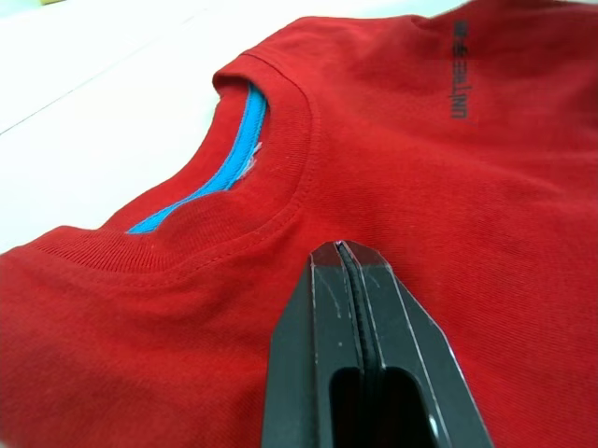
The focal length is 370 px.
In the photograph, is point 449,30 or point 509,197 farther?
point 449,30

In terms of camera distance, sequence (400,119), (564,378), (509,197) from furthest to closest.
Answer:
1. (400,119)
2. (509,197)
3. (564,378)

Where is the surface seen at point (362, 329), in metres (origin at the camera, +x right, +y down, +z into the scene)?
(0.011, 0.018, 0.062)

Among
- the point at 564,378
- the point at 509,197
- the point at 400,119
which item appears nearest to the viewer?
the point at 564,378

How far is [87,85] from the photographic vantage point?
0.237 meters

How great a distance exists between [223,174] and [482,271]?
88mm

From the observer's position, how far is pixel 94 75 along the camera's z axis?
247 mm

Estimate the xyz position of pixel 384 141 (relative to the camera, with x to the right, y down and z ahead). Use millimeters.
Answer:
(30, -29, 130)

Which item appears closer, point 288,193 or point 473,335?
point 473,335

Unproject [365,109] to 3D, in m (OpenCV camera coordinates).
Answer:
(0.027, -0.046, 0.150)

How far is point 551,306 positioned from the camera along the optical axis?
3.35 inches

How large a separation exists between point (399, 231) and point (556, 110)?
0.309ft

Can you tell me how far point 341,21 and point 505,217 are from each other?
14.8cm

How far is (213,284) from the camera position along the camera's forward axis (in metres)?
0.093

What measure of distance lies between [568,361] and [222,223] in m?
0.090

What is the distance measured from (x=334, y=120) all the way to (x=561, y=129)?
0.270ft

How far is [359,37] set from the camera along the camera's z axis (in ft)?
0.597

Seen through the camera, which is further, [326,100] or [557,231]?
[326,100]

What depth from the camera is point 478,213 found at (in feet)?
0.331

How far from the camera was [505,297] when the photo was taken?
8.7 cm

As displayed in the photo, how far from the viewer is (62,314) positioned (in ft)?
0.293

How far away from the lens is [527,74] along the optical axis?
157 millimetres

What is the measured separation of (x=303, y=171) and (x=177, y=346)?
65 mm
